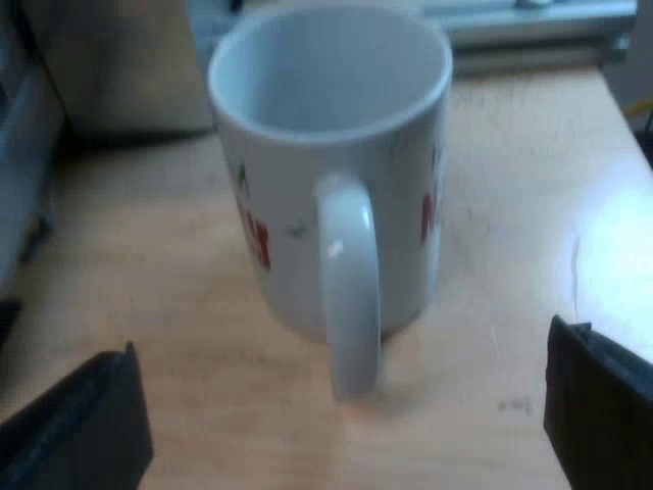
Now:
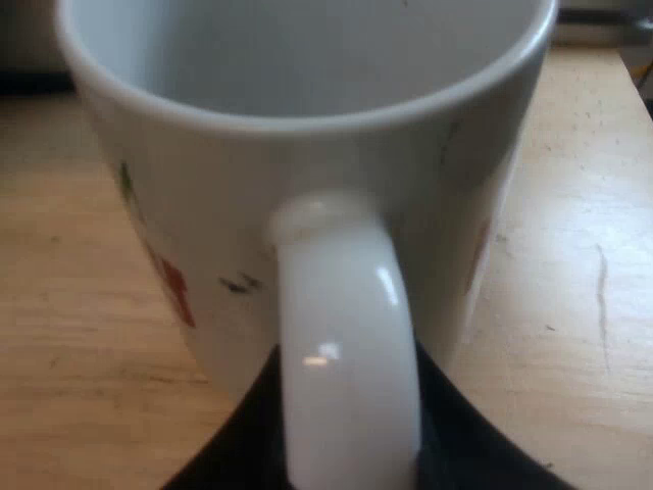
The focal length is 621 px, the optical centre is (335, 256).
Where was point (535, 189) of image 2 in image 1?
[520, 187]
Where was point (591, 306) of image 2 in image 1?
[566, 275]
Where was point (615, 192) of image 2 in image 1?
[591, 184]
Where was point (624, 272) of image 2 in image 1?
[597, 247]
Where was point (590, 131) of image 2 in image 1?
[570, 137]
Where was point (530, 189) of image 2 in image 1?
[515, 187]
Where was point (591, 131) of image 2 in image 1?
[571, 137]
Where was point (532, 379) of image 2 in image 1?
[513, 333]
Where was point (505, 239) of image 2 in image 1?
[493, 228]
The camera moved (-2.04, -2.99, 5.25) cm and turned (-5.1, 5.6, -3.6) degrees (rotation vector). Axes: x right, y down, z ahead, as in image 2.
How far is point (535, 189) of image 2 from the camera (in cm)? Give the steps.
In image 1: (520, 187)
Lens distortion: small
Without the rotation = (520, 187) rotated by (5.1, -5.6, 3.6) degrees = (463, 143)
Disparity in x = 463 - 535 = -72 px
Pixels from centre = 463 - 335 = 128 px
Depth = (focal length · move right - pixels from centre · move ahead) / disparity = (621 · (-2.04) - 128 · 5.25) / (-72) = (-1266.84 - 672) / (-72) = -1938.84 / (-72) = 26.9 cm
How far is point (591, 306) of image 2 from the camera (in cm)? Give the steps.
In image 1: (566, 275)
Lens distortion: small
Without the rotation = (566, 275) rotated by (5.1, -5.6, 3.6) degrees = (499, 232)
Disparity in x = 499 - 591 = -92 px
Pixels from centre = 499 - 335 = 164 px
Depth = (focal length · move right - pixels from centre · move ahead) / disparity = (621 · (-2.04) - 164 · 5.25) / (-92) = (-1266.84 - 861) / (-92) = -2127.84 / (-92) = 23.1 cm
